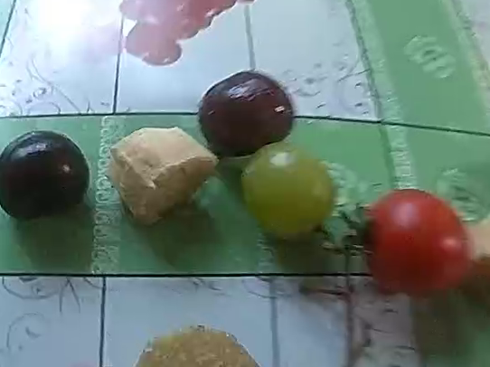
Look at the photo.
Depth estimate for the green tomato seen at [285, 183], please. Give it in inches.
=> About 6.1 in.
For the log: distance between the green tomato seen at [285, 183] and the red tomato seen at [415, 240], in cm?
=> About 4.0 cm.
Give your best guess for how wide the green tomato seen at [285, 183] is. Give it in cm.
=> About 2.8 cm.
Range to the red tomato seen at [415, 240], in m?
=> About 0.147 m.
